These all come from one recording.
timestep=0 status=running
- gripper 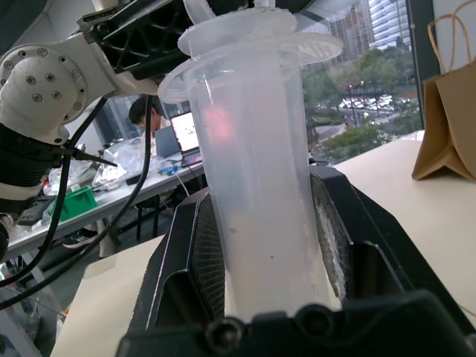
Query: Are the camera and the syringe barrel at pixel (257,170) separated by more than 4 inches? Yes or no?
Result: No
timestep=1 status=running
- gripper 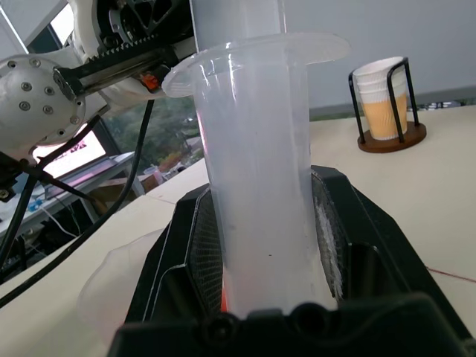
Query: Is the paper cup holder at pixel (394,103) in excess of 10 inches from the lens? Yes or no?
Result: Yes
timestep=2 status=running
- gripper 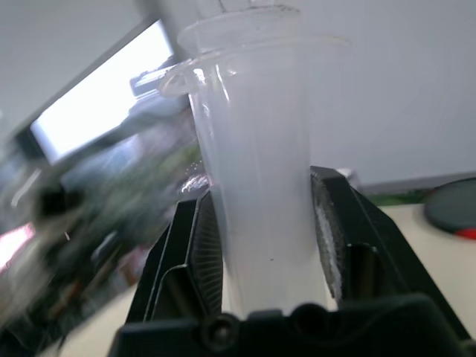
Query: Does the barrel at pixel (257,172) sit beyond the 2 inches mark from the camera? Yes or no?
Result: Yes
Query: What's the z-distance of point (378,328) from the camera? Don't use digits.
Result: Two inches
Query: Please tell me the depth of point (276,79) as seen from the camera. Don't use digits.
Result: Three inches
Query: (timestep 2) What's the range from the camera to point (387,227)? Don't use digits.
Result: Three inches
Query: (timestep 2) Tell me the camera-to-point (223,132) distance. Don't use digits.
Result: Three inches
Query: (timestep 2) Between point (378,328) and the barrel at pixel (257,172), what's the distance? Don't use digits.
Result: Two inches
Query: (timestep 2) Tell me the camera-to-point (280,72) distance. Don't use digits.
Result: Three inches
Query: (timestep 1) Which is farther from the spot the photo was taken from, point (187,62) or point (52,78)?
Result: Point (52,78)
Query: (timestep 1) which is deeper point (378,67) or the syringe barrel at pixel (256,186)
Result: Point (378,67)
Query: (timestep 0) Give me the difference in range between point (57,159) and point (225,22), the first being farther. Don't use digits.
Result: Six inches
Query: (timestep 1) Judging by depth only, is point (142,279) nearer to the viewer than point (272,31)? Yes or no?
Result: Yes
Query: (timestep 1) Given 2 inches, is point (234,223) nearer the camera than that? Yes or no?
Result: No
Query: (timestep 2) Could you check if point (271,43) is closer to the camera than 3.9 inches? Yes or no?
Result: Yes
